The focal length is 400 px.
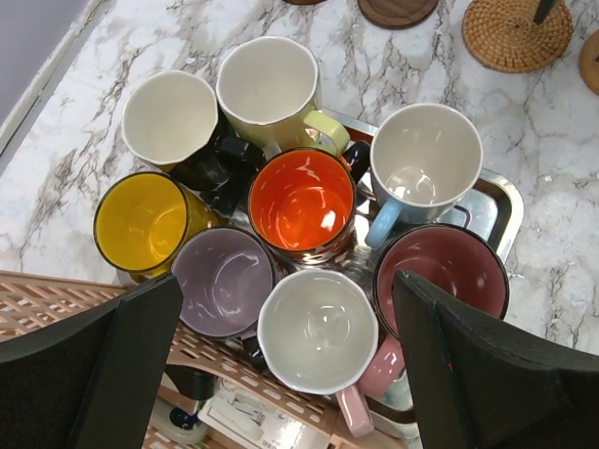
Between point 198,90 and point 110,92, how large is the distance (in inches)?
8.33

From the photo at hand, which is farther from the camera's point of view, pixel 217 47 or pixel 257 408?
pixel 217 47

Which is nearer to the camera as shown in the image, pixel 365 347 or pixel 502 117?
pixel 365 347

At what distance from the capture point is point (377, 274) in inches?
10.51

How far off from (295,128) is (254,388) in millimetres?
204

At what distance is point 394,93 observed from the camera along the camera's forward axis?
1.390ft

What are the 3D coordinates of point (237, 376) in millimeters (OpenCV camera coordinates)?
(-48, 118, 309)

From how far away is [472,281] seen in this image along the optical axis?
11.10 inches

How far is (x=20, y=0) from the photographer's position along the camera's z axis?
0.461 metres

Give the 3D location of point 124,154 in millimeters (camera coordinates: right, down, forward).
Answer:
(-199, -79, 458)

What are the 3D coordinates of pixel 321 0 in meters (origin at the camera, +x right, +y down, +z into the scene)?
(0.025, -0.257, 0.462)

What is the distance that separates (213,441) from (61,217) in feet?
0.964

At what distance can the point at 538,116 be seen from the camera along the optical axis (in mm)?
395

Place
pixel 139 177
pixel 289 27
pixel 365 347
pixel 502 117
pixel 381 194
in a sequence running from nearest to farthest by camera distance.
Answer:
1. pixel 365 347
2. pixel 381 194
3. pixel 139 177
4. pixel 502 117
5. pixel 289 27

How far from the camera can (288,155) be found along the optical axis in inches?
13.07

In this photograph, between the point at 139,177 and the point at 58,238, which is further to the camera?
the point at 58,238

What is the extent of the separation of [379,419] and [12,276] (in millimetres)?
309

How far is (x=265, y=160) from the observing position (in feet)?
1.176

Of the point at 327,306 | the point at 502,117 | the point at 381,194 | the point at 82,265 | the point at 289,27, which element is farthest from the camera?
the point at 289,27

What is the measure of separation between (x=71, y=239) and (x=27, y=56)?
0.240 m

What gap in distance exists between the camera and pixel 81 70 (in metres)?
0.496

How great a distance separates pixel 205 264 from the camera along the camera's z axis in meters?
0.364

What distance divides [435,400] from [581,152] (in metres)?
0.382
